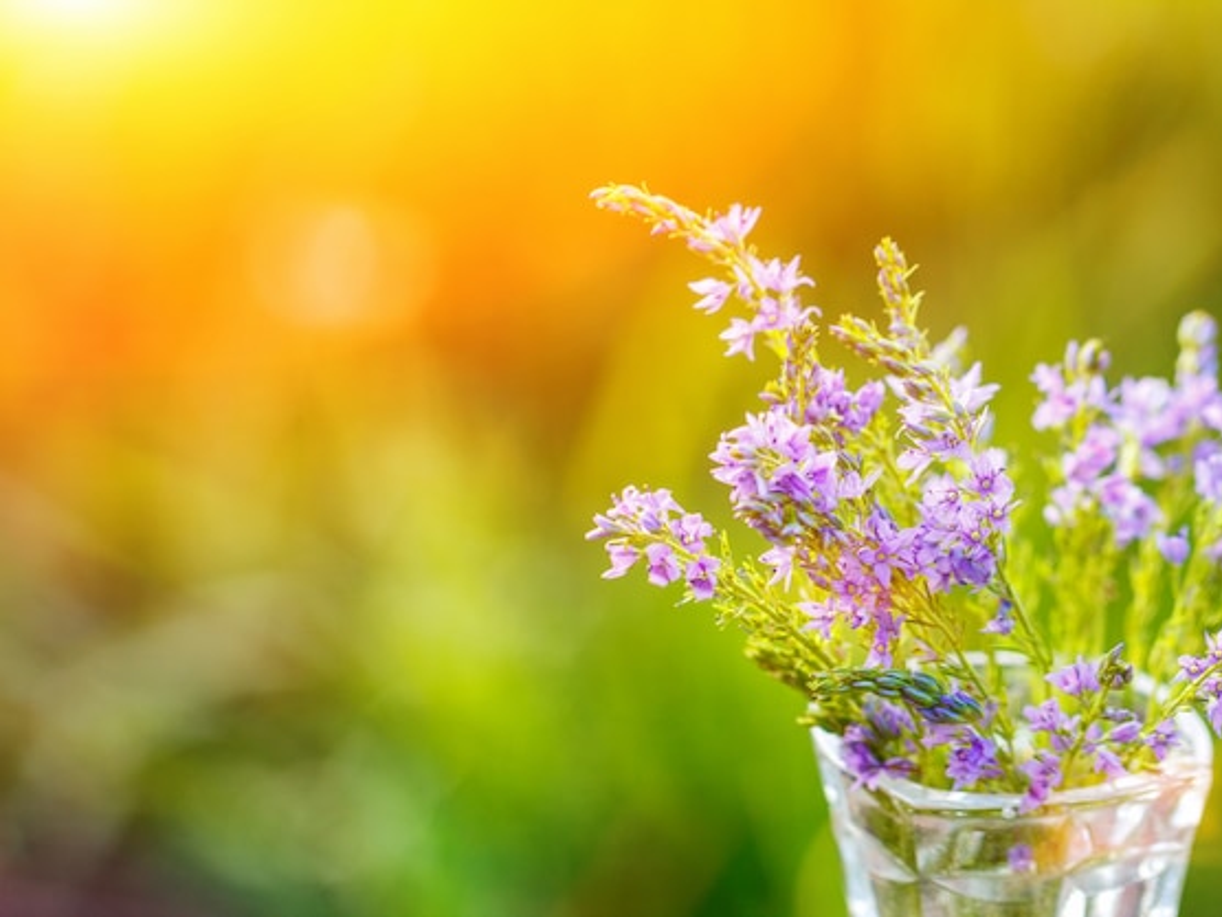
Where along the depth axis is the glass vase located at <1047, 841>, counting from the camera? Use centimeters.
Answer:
Around 41.3 cm.
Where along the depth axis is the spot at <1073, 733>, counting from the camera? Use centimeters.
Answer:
Around 40.8 cm.
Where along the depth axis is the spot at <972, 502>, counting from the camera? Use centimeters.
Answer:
Around 39.0 cm.
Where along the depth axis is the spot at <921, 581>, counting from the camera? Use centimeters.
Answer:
Around 40.1 cm.
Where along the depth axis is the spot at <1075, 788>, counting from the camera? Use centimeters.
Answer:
Around 41.7 cm.
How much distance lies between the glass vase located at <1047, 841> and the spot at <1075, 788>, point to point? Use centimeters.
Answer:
Around 1.1 cm.
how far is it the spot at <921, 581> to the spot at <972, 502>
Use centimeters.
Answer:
Around 1.9 cm.
